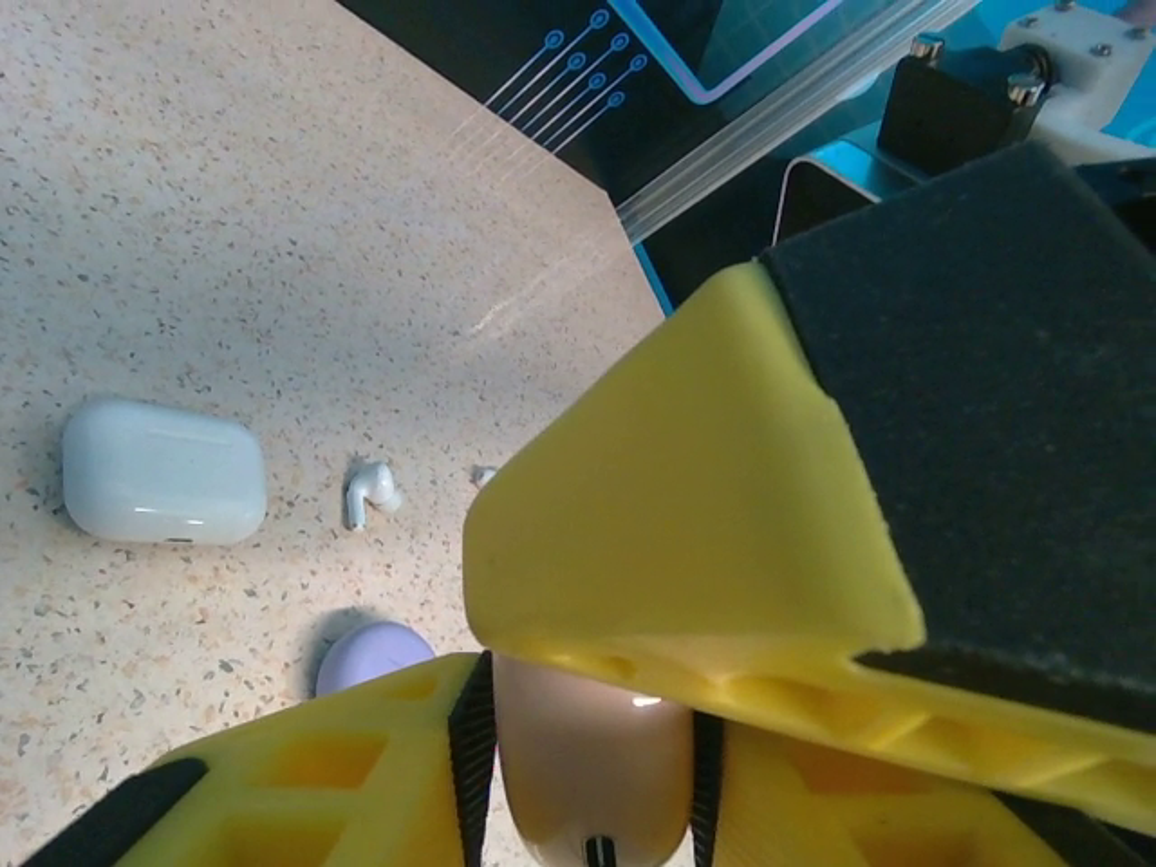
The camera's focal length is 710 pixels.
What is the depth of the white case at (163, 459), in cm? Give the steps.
Actual size ~ 4.3 cm
Opposite edges: (162, 541), (165, 406)
Apparent size = sqrt((165 - 162)**2 + (541 - 406)**2) = 135 px
Depth = focal length * actual size / apparent size = 710 * 4.3 / 135 = 22.6 cm
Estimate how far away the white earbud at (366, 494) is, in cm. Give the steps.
Actual size ~ 2.1 cm
Opposite edges: (346, 506), (392, 481)
Apparent size = sqrt((392 - 346)**2 + (506 - 481)**2) = 52 px
Depth = focal length * actual size / apparent size = 710 * 2.1 / 52 = 28.7 cm
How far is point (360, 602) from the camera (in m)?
0.272
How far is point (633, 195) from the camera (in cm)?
85.9
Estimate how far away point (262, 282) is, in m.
0.312
